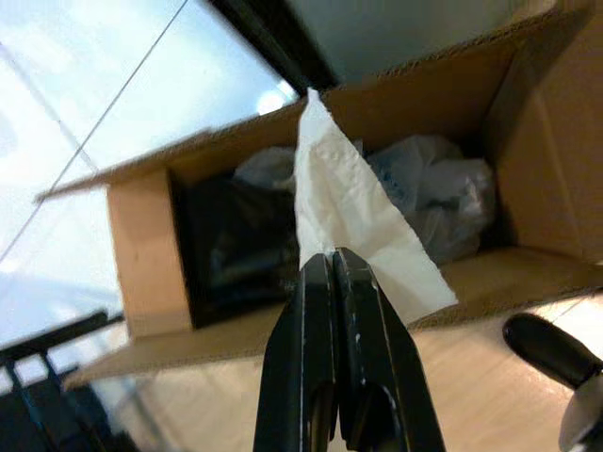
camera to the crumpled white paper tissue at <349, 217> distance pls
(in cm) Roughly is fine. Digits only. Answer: 12
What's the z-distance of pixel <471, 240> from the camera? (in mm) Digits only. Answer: 450
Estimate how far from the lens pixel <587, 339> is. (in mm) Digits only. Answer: 577
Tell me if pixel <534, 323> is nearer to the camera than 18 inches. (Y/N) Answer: N
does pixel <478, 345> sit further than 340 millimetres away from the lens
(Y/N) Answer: Y
